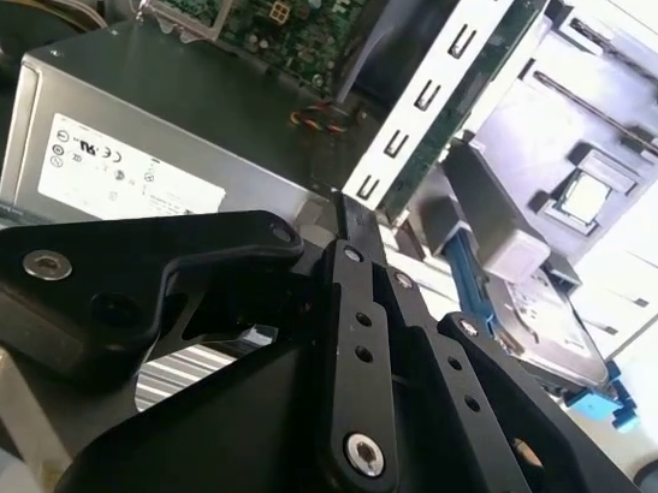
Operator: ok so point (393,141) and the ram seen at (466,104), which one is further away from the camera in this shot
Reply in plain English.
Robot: In terms of distance to the camera, between point (393,141) and the ram seen at (466,104) the larger belongs to the ram seen at (466,104).
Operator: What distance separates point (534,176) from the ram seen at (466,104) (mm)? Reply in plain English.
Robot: From point (534,176) to the ram seen at (466,104) it is 129mm.
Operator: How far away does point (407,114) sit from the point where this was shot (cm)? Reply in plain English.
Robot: The distance from the camera to point (407,114) is 18.2cm.
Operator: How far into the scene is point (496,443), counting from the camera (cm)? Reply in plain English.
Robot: The estimated depth of point (496,443) from the camera is 7.5cm.
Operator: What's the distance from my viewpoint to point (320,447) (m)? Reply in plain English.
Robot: Relative to the camera, point (320,447) sits at a depth of 0.061m.
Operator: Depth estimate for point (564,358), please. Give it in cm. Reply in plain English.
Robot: Measured from the camera, point (564,358) is 29.6cm away.
